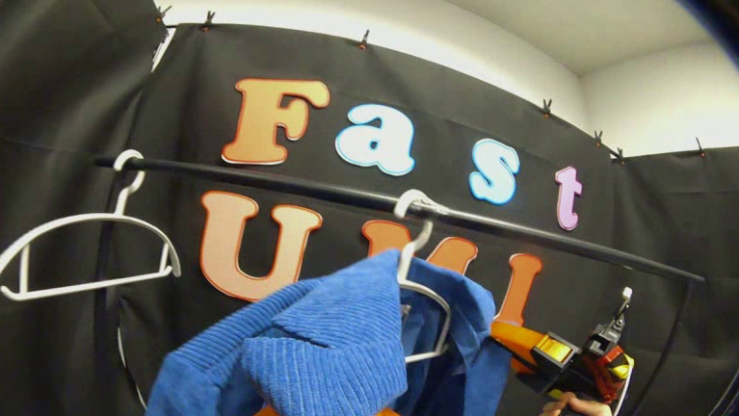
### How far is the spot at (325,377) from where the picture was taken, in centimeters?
9.5 centimeters

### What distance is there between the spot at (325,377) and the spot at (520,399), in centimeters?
118.8 centimeters

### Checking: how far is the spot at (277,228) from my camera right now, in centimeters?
75.4 centimeters

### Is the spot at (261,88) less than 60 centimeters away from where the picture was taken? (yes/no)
no

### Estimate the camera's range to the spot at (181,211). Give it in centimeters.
72.1 centimeters

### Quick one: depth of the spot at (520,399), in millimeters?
832 millimeters

